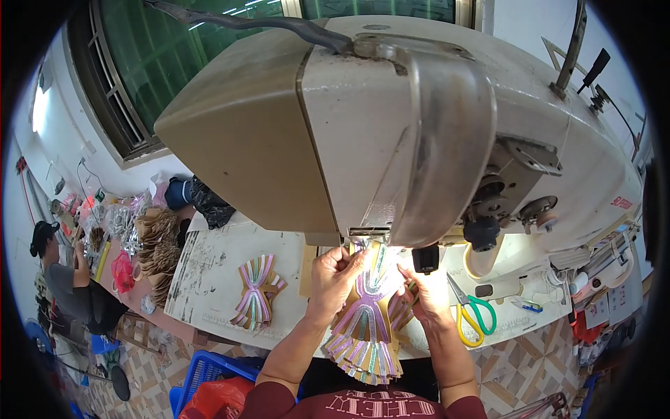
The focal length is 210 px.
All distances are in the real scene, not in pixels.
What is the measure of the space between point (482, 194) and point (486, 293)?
45.4 cm

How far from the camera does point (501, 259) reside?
11.50 inches

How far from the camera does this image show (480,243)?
0.094 metres

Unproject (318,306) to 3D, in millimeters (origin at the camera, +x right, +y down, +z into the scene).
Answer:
(-19, 119, 256)

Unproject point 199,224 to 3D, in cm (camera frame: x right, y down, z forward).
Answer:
(-42.0, 3.7, 58.0)

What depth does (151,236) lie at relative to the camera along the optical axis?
563mm

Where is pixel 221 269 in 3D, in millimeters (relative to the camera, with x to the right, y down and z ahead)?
(-291, 149, 491)

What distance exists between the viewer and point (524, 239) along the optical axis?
8.95 inches

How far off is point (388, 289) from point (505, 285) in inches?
14.35

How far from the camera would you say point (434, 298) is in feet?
0.792

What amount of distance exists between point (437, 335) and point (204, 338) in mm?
638

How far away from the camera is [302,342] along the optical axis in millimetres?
269

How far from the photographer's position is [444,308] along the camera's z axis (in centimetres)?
23.9

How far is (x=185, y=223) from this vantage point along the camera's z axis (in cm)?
67.3

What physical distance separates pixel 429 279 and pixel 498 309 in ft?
0.985

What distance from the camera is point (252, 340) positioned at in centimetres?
38.2

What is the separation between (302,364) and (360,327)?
124mm
